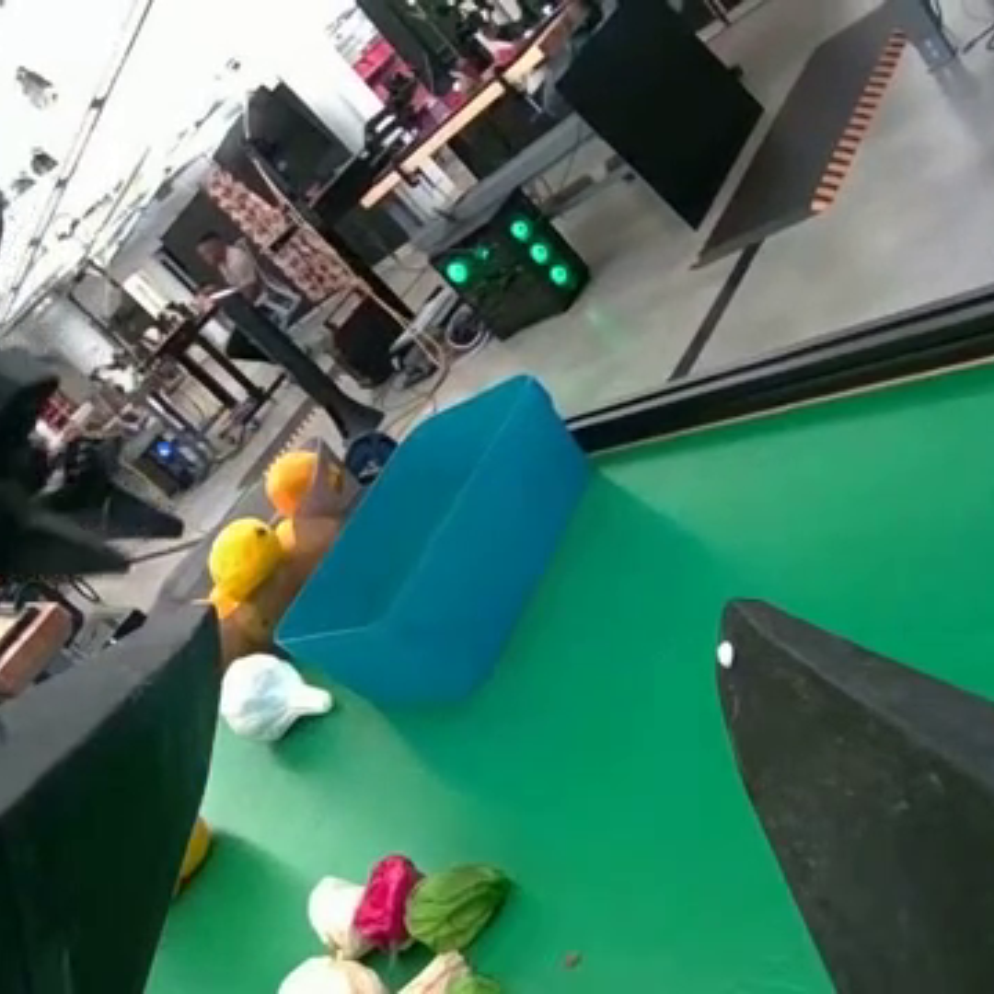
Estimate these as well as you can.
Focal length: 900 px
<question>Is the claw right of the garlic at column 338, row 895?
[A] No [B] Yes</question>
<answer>[B]</answer>
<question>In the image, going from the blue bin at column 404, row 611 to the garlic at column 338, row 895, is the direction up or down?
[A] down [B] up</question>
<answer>[A]</answer>
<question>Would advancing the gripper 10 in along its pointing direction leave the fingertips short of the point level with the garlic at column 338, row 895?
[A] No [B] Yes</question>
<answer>[A]</answer>
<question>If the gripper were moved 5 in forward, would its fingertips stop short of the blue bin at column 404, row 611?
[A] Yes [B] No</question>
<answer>[A]</answer>
